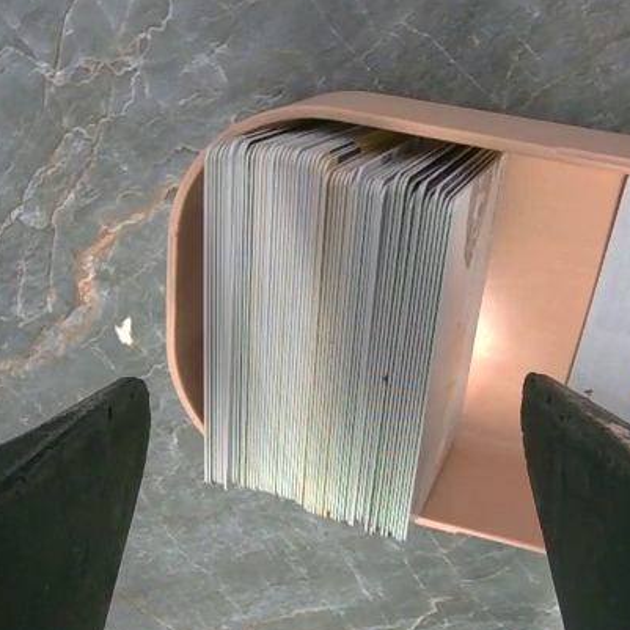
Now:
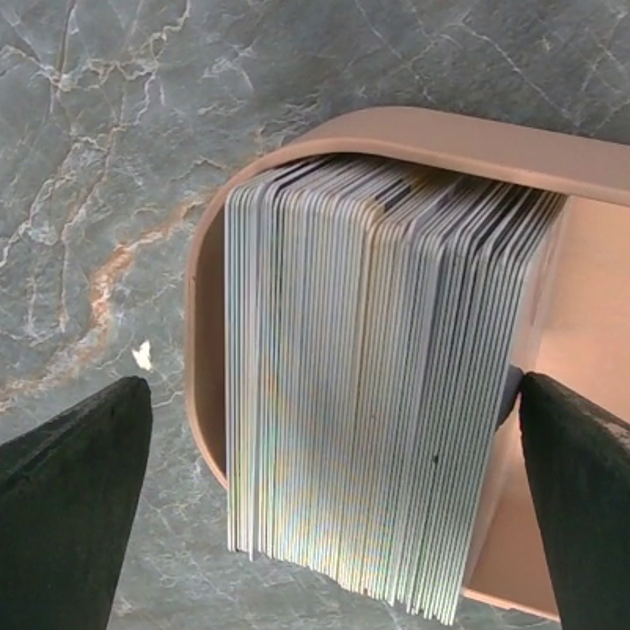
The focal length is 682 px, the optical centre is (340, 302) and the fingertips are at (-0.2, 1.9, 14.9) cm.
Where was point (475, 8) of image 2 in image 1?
[416, 10]
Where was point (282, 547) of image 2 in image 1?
[252, 474]
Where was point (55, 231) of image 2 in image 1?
[46, 216]
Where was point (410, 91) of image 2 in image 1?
[363, 81]
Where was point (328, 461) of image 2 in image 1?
[294, 389]
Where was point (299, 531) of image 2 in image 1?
[268, 459]
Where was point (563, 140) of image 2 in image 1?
[491, 115]
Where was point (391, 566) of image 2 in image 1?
[350, 484]
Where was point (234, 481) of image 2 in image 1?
[210, 422]
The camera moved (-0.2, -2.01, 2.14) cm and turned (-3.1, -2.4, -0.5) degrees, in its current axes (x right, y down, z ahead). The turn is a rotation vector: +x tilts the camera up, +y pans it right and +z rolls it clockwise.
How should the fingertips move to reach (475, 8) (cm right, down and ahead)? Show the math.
Match in image 1: (416, 10)
Lens distortion: small
With the camera's turn undone = (416, 10) rotated by (3.1, 2.4, 0.5) degrees = (450, -36)
Parallax in y = -36 - 8 = -44 px
Pixels from centre = -36 - 302 = -338 px
Depth = (focal length · move down - pixels from centre · move ahead) / parallax = (682 · (-2.01) - (-338) · 2.14) / (-44) = (-1370.82 - (-723.32)) / (-44) = -647.5 / (-44) = 14.7 cm
Right of the camera = (x - centre x) · depth / focal length = (475 - 340) · 14.7 / 682 = 2.9 cm
Down from the camera = (y - centre y) · depth / focal length = (8 - 302) · 14.7 / 682 = -6.3 cm
From the fingertips = (right, down, depth) - fingertips = (2.9, -6.3, 14.7) - (-0.2, 1.9, 14.9) = (3.1, -8.2, -0.2) cm
Between the fingers? no
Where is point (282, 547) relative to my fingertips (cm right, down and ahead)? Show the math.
Match in image 1: (252, 474)
Lens distortion: small
With the camera's turn undone = (252, 474) rotated by (3.1, 2.4, 0.5) degrees = (280, 434)
Parallax in y = 434 - 547 = -113 px
Pixels from centre = 434 - 302 = 132 px
Depth = (focal length · move down - pixels from centre · move ahead) / parallax = (682 · (-2.01) - 132 · 2.14) / (-113) = (-1370.82 - 282.48) / (-113) = -1653.3 / (-113) = 14.6 cm
Right of the camera = (x - centre x) · depth / focal length = (282 - 340) · 14.6 / 682 = -1.2 cm
Down from the camera = (y - centre y) · depth / focal length = (547 - 302) · 14.6 / 682 = 5.2 cm
From the fingertips = (right, down, depth) - fingertips = (-1.2, 5.2, 14.6) - (-0.2, 1.9, 14.9) = (-1.0, 3.3, -0.3) cm
Between the fingers? no
